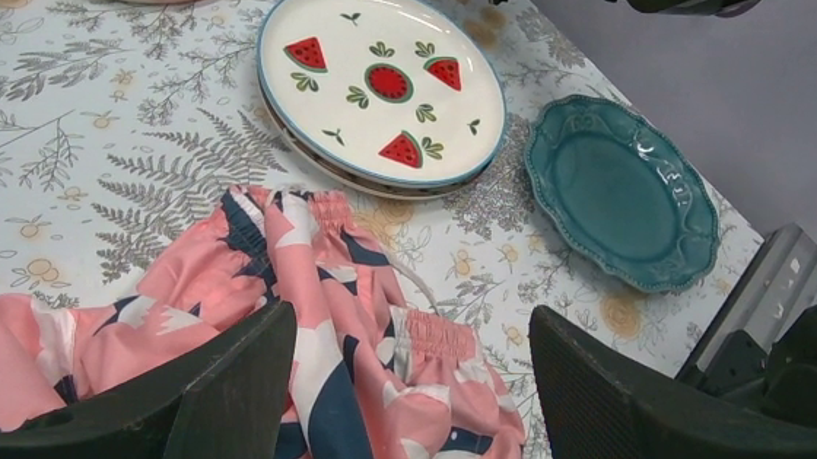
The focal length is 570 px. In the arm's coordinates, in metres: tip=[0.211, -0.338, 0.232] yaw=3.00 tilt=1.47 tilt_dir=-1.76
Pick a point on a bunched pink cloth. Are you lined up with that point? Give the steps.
Bunched pink cloth: pixel (353, 434)
Spot straight below the gripper: (309, 422)
Gap right in the picture: about 0.018 m
Gap up in the picture: about -0.004 m
Picture right, in the arm's axes = (cos(yaw), sin(yaw)) = (cos(3.00), sin(3.00)) = (-0.990, 0.141)
Picture up, in the arm's axes = (-sin(yaw), cos(yaw)) = (-0.141, -0.990)
Move = gap right * picture right + gap up * picture up = 0.018 * (-0.990, 0.141) + (-0.004) * (-0.141, -0.990) = (-0.017, 0.006) m
New position = tip + move = (0.211, -0.338) + (-0.017, 0.006) = (0.194, -0.332) m
Length of the move = sqrt((-0.017)^2 + 0.006^2) = 0.018 m
Lined up (within 0.02 m)? 0.018 < 0.02, so yes
